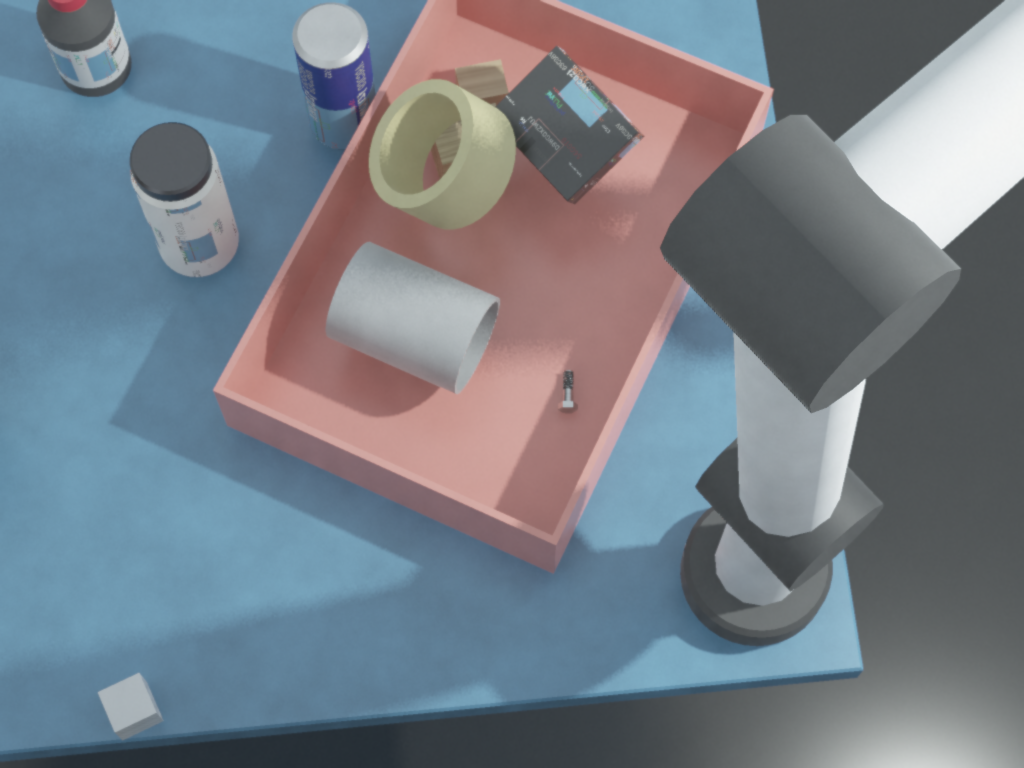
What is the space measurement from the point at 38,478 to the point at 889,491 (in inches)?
40.26

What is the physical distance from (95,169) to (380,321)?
29.2 cm

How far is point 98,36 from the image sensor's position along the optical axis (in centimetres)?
148.0

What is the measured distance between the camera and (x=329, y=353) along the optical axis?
1.478 m

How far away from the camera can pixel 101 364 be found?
1477 millimetres

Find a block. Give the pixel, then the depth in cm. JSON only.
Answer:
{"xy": [483, 81], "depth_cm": 153.1}

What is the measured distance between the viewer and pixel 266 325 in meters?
1.430

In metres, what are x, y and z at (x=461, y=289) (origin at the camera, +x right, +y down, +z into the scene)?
(-0.035, -0.065, 1.398)

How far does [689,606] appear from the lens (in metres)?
1.412

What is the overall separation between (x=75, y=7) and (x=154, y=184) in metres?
0.177

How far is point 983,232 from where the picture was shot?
7.394 ft

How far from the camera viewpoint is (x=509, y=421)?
1460 mm

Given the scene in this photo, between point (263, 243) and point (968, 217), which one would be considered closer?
point (968, 217)

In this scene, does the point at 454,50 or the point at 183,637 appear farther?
the point at 454,50

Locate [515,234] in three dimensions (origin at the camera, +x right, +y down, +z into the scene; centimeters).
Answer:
(0.3, -11.2, 151.1)

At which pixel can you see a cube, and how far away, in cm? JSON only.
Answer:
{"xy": [130, 706], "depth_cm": 136.1}

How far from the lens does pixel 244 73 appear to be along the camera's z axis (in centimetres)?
156.0

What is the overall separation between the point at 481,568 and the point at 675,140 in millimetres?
366

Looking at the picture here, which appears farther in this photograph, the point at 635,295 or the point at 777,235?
the point at 635,295
